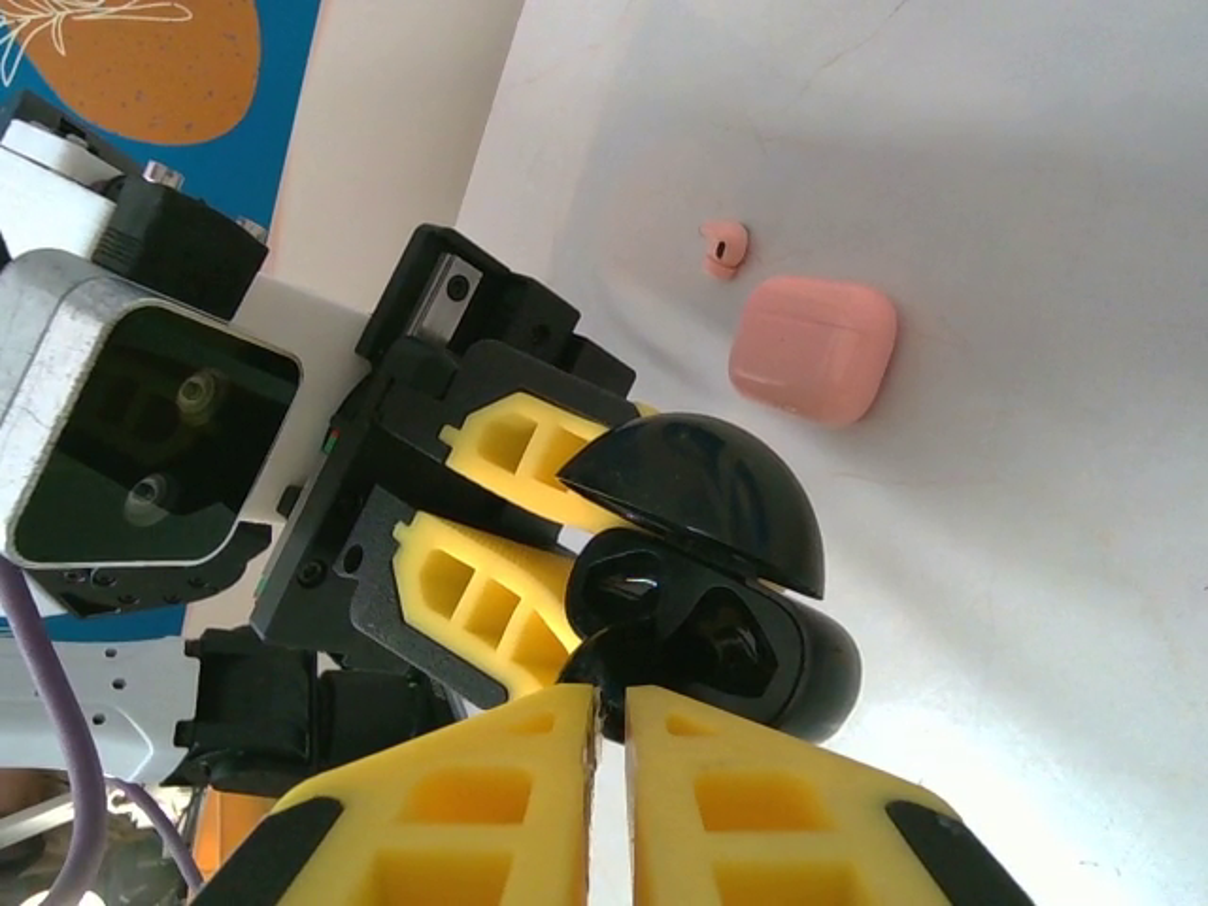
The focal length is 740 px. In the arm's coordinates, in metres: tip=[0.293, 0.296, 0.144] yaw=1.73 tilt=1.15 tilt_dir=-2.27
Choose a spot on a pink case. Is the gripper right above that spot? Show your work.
Pink case: pixel (812, 350)
Spot straight below the gripper: (1099, 704)
Error right in the image ~ -0.054 m
Error up in the image ~ 0.103 m
Image right, in the arm's axes = (cos(yaw), sin(yaw)) = (cos(1.73), sin(1.73)) = (-0.159, 0.987)
Image up, in the arm's axes = (-sin(yaw), cos(yaw)) = (-0.987, -0.159)
Move = error right * image right + error up * image up = -0.054 * (-0.159, 0.987) + 0.103 * (-0.987, -0.159) = (-0.093, -0.070) m
Target = tip + move = (0.293, 0.296) + (-0.093, -0.070) = (0.200, 0.226) m
Length of the move = sqrt((-0.093)**2 + (-0.070)**2) = 0.116 m
Lined up (within 0.02 m)? 0.116 >= 0.02, so no
